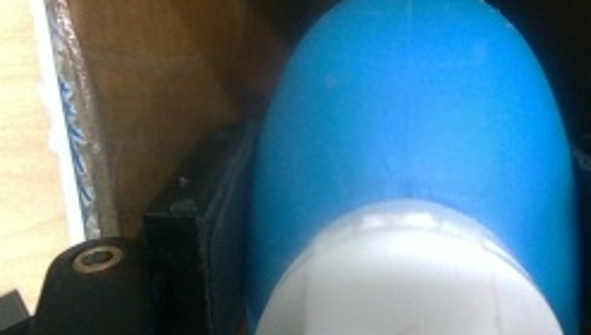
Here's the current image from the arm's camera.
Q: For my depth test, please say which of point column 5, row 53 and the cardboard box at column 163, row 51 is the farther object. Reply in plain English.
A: Looks like point column 5, row 53.
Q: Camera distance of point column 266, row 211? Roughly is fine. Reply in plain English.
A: Roughly 85 mm.
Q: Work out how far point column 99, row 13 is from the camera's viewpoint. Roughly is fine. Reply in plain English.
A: It's 90 mm away.
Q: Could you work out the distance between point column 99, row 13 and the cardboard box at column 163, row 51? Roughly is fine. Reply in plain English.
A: About 20 mm apart.
